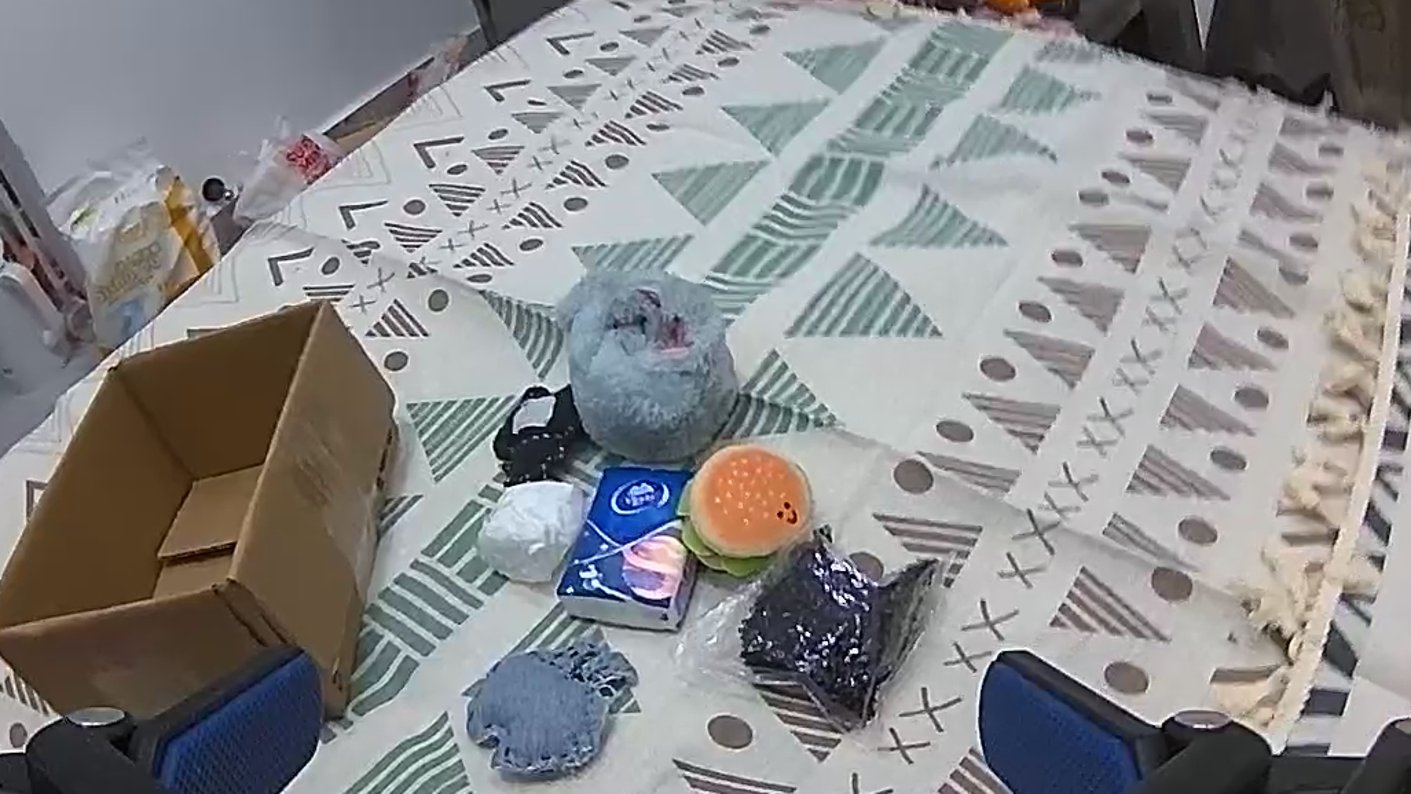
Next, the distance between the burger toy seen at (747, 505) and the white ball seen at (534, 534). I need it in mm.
About 92 millimetres
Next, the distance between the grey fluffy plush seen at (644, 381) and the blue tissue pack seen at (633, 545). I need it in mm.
About 70 millimetres
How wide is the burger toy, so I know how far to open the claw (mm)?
About 57 millimetres
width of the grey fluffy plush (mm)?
About 71 millimetres
